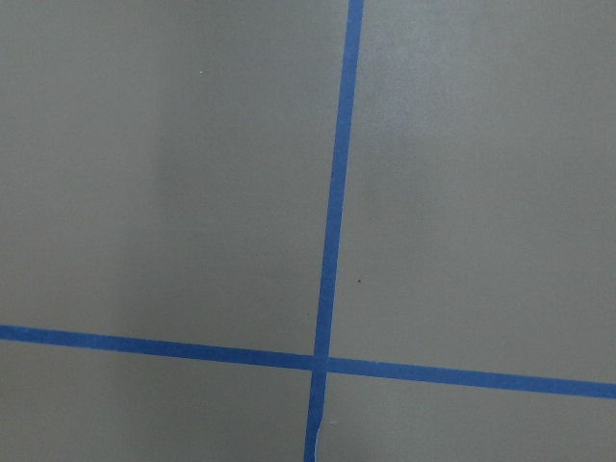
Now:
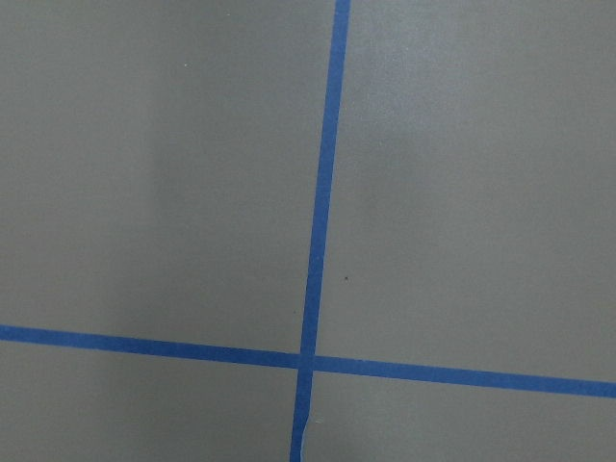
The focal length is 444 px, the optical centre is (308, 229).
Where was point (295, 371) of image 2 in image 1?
[310, 372]
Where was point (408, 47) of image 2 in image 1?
[420, 54]
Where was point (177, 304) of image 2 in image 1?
[193, 307]
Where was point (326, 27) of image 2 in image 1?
[339, 35]
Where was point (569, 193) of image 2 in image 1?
[579, 198]
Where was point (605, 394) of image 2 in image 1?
out of view
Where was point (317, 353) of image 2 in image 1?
[330, 355]
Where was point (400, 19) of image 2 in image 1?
[412, 27]
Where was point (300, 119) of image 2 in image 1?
[314, 125]
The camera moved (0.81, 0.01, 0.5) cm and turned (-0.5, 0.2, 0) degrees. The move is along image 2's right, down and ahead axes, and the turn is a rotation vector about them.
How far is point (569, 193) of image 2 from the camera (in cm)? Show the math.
In image 1: (579, 198)
Lens distortion: small
Corrected for the turn = (579, 198) rotated by (0.5, -0.2, 0) degrees = (577, 194)
Disparity in x = 577 − 569 = 8 px, too small to triangulate
Estimated depth ≈ 29.7 cm
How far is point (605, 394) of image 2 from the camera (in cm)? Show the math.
In image 1: out of view, so can't triangulate
Estimated depth ≈ 29.2 cm
